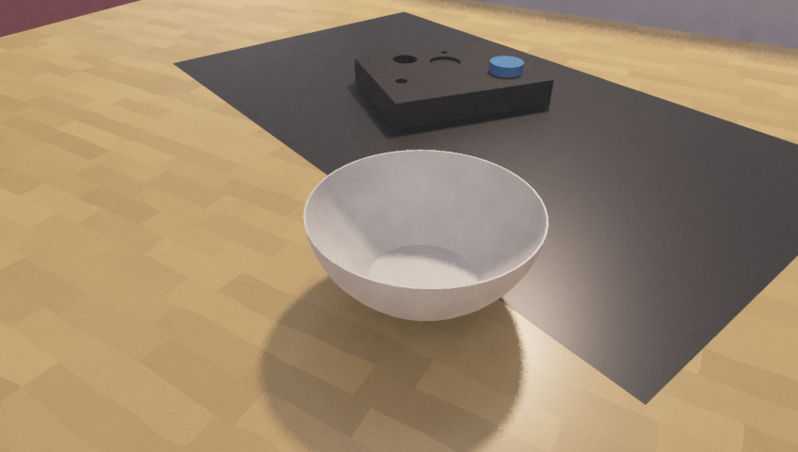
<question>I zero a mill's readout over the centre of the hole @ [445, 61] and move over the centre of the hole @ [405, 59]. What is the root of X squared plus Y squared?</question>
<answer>around 4.6 centimetres</answer>
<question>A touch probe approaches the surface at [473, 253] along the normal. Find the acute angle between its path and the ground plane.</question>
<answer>around 48°</answer>
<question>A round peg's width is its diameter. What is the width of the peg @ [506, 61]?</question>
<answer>around 3.7 centimetres</answer>
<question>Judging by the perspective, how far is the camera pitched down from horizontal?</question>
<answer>around 36°</answer>
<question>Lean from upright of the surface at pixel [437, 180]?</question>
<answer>around 24°</answer>
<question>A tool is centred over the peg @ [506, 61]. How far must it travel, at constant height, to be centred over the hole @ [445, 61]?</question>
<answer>around 7.1 centimetres</answer>
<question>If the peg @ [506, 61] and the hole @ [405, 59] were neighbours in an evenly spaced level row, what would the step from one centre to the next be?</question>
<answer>around 11.6 centimetres</answer>
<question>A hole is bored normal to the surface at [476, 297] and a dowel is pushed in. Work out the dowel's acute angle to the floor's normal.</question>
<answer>around 76°</answer>
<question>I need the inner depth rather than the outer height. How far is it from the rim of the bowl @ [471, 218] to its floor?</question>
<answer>around 5.6 centimetres</answer>
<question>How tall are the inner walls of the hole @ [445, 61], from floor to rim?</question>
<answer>around 0.3 centimetres</answer>
